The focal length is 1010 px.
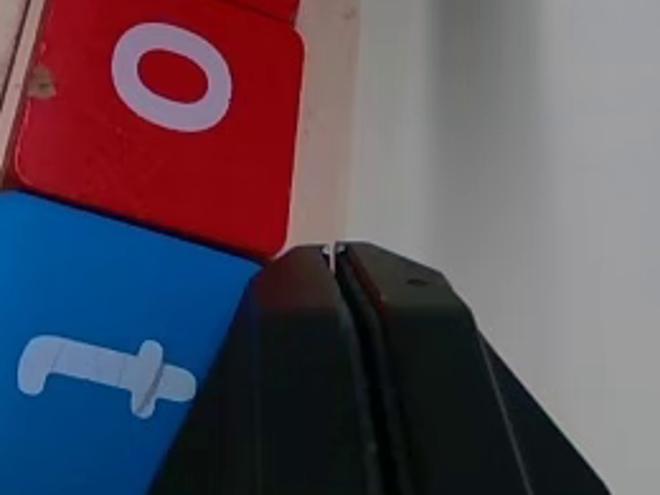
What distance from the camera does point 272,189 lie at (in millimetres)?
113

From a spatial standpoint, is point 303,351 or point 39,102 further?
point 39,102

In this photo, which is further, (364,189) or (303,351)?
(364,189)

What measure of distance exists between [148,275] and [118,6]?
0.032 meters

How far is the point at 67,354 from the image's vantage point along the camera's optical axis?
0.094 metres

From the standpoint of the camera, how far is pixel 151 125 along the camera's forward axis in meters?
0.108

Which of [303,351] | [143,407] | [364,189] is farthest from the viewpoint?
[364,189]

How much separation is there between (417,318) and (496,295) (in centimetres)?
6.5

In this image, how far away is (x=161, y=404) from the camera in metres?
0.097

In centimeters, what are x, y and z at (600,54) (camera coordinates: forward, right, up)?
(16.9, 4.4, 3.2)

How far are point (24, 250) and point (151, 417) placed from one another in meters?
0.020

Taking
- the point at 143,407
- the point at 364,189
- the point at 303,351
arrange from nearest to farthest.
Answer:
the point at 303,351, the point at 143,407, the point at 364,189

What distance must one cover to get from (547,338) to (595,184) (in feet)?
0.095

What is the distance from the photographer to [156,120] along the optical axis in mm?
108

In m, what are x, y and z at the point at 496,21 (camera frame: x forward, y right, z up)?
(0.160, 0.026, 0.036)

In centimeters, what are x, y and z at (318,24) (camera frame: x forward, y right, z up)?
(13.3, -0.2, 3.0)

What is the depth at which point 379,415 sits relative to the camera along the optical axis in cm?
7.1

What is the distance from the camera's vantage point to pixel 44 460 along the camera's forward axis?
0.295 feet

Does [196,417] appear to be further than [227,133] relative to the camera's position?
No

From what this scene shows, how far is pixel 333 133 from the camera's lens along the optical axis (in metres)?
0.130

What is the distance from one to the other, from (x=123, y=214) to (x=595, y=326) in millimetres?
75

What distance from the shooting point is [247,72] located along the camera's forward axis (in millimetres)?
117

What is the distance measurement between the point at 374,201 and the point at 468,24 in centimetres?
3.8
